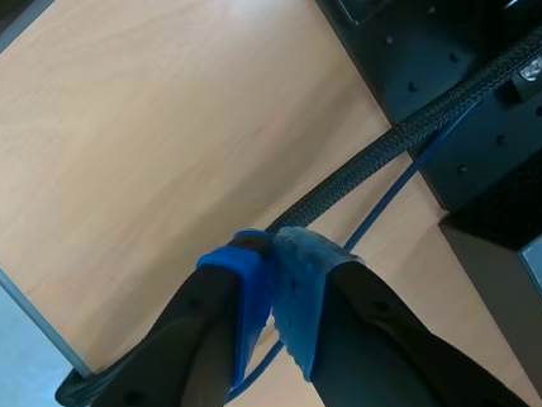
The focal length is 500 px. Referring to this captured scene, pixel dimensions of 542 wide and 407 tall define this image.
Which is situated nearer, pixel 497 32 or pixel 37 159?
pixel 37 159

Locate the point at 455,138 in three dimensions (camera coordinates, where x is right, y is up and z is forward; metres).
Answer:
(0.111, 0.039, 0.315)

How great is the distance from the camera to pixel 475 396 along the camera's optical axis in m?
0.069

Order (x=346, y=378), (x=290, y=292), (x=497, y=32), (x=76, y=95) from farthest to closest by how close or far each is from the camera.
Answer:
(x=497, y=32) → (x=76, y=95) → (x=290, y=292) → (x=346, y=378)

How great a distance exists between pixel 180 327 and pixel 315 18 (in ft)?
0.826

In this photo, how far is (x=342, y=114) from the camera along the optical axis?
1.007ft

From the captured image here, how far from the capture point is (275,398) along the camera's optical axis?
1.066ft

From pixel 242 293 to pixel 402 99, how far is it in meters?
0.231

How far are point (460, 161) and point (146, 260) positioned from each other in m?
0.201

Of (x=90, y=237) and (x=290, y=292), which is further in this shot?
(x=90, y=237)

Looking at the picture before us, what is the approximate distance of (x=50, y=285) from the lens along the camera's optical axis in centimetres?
28.5

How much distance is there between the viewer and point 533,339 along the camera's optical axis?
0.306 m

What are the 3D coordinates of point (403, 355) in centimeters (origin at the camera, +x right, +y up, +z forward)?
(2.0, -2.4, 7.8)

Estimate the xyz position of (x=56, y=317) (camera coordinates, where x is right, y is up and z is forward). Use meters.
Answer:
(-0.130, -0.069, 0.288)

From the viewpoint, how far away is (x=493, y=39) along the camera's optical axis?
0.310 m

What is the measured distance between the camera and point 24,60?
0.266 m

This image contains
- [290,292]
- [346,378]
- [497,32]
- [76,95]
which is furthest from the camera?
[497,32]

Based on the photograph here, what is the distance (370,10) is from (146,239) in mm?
181

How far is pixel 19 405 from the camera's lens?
1000 millimetres

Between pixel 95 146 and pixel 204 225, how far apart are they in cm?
7.8

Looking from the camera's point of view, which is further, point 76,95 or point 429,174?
point 429,174

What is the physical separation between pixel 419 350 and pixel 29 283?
264mm

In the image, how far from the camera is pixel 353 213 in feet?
1.039
